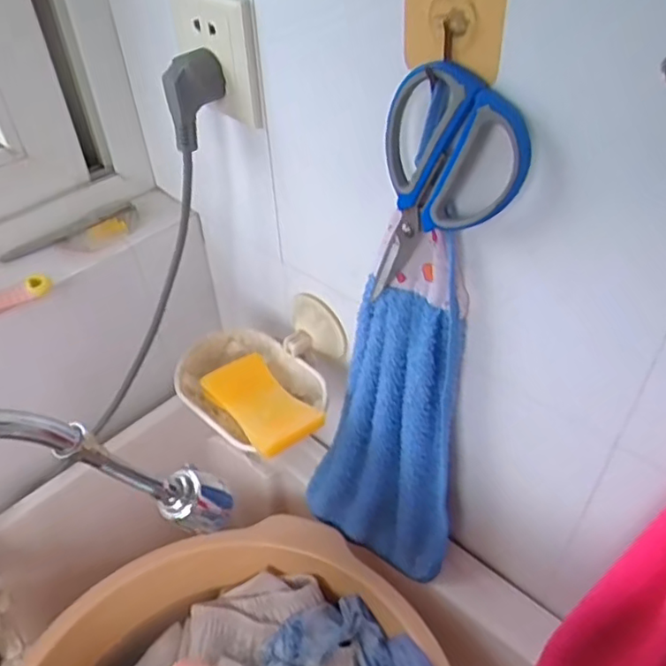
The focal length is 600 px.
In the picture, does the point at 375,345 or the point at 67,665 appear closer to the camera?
the point at 375,345

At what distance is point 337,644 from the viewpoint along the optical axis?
1.795ft

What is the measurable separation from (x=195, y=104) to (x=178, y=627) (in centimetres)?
48.3

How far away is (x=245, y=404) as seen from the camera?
500 millimetres

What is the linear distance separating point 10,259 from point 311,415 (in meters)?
0.31

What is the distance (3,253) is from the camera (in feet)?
1.78

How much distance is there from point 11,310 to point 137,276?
11.4 centimetres

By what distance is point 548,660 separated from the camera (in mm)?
440

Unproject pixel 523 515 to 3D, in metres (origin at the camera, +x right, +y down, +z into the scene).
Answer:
(0.152, 0.145, 0.481)

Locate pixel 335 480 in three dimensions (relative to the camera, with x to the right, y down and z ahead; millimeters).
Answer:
(2, 137, 564)

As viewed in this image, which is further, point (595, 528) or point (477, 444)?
point (477, 444)

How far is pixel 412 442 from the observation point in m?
0.48

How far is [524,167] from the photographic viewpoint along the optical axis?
0.989 ft

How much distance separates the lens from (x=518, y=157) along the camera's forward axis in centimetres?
29.8

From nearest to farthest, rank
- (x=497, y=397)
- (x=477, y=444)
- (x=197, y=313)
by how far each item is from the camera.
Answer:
(x=497, y=397), (x=477, y=444), (x=197, y=313)

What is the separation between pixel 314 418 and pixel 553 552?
0.725ft

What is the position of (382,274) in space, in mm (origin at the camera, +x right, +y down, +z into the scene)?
(33, -40, 412)

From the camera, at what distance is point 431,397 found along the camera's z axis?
1.484 ft

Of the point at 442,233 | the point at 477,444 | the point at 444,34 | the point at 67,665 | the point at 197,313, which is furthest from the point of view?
the point at 197,313

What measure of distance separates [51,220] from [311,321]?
26.5 centimetres

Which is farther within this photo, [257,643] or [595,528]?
[257,643]

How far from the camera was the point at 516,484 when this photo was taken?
46.3 cm

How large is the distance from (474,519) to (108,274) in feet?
1.32
